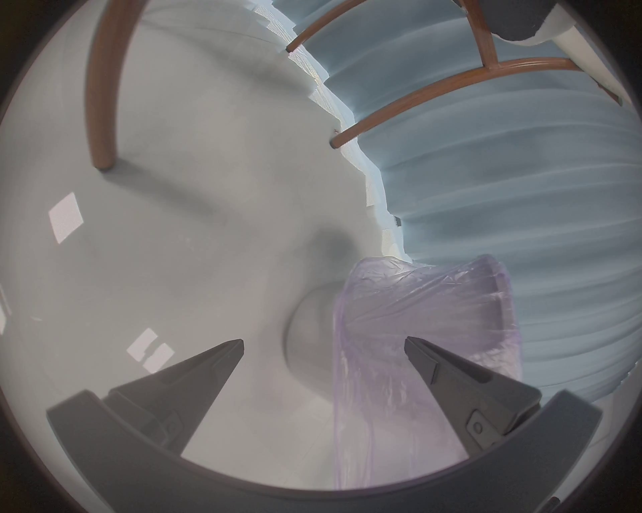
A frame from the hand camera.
### Does the spot at pixel (391, 113) lie beyond 17 cm of the camera? Return JSON.
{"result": true}

### how far is the spot at pixel (296, 215) from the spot at pixel (405, 165) in real life
I need it in centimeters. Return JSON.
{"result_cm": 43.0}

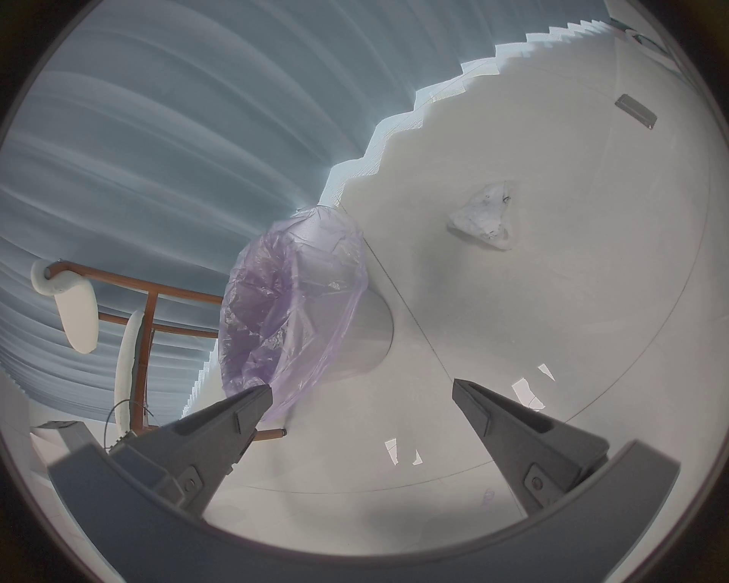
### Does the spot at pixel (208, 276) lie beyond 27 cm of the camera? Return JSON.
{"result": true}

### how far is the spot at pixel (355, 468) from the spot at pixel (208, 276) in real life
I need it in centimeters. Return JSON.
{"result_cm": 79.2}

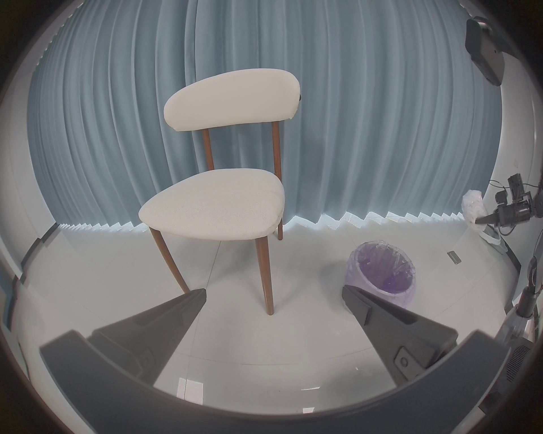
### Does the spot at pixel (289, 236) lie beyond 160 cm of the camera? Return JSON.
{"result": false}

### how far is the spot at pixel (403, 253) from the spot at pixel (337, 248) in real life
I need it in centimeters. Return JSON.
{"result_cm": 37.7}

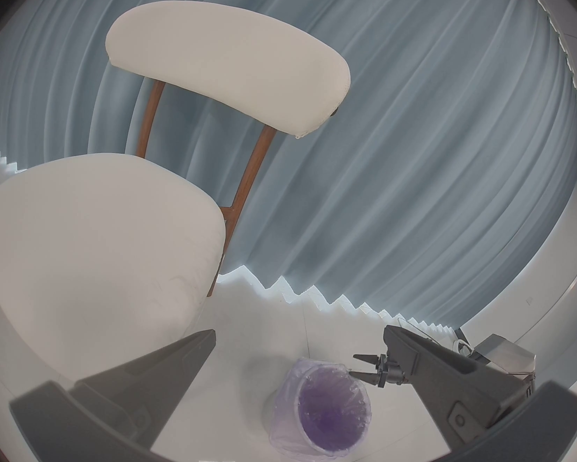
### Does the spot at pixel (130, 247) lie beyond 30 cm of the camera? Return JSON.
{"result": false}

### how far is the spot at pixel (320, 271) from the spot at pixel (130, 247) in real life
I need it in centimeters. Return JSON.
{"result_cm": 67.6}

